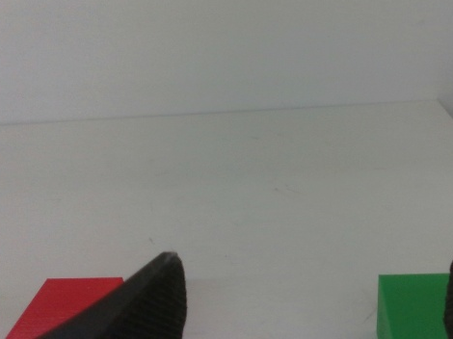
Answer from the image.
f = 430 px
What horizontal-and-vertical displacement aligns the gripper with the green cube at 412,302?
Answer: 0.061 meters to the right and 0.085 meters down should do it.
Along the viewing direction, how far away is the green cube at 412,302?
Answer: The camera is 0.247 meters from the green cube at 412,302.
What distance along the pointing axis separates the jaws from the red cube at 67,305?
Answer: 0.110 meters forward.
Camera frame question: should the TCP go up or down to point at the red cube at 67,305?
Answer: It's down.
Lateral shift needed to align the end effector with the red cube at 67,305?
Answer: My estimate is 0.138 meters to the left.
